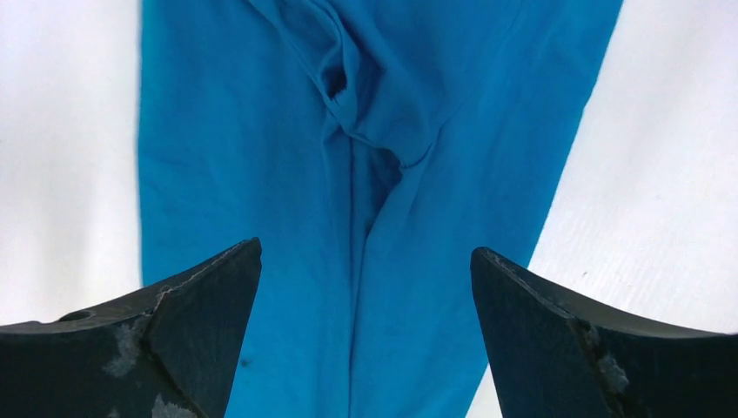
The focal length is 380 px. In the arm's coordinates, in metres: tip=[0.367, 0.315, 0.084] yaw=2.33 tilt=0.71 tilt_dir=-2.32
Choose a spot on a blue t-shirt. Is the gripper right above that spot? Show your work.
Blue t-shirt: pixel (392, 130)
Going straight down, the gripper lands at: (371, 222)
Error right in the picture ≈ 0.011 m
Error up in the picture ≈ 0.050 m
Picture right, in the arm's axes = (cos(yaw), sin(yaw)) = (cos(2.33), sin(2.33)) = (-0.688, 0.725)
Picture up, in the arm's axes = (-sin(yaw), cos(yaw)) = (-0.725, -0.688)
Move = error right · picture right + error up · picture up = 0.011 · (-0.688, 0.725) + 0.050 · (-0.725, -0.688) = (-0.044, -0.026) m
New position = tip + move = (0.367, 0.315) + (-0.044, -0.026) = (0.323, 0.289) m
Length of the move = √((-0.044)² + (-0.026)²) = 0.051 m
Lined up (within 0.02 m)? 0.051 ≥ 0.02, so no
